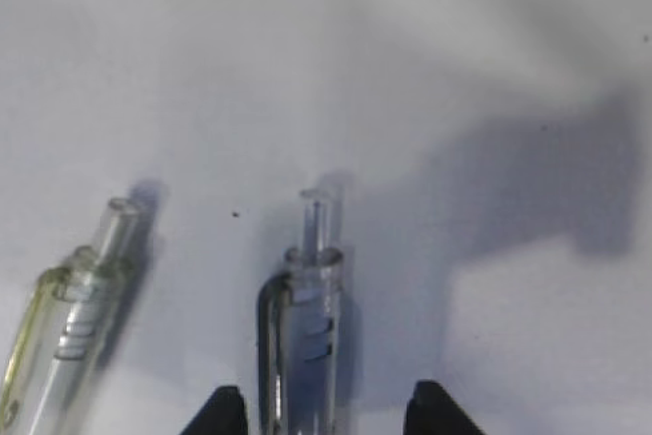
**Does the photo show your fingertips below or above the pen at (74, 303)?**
In the photo, the fingertips are below the pen at (74, 303).

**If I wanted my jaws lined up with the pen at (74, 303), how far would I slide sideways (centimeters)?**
The left-right offset of the pen at (74, 303) with respect to the end effector is 4.4cm left.

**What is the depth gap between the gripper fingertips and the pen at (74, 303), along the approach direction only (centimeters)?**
To be level with the pen at (74, 303), the gripper must still advance 0.7cm.

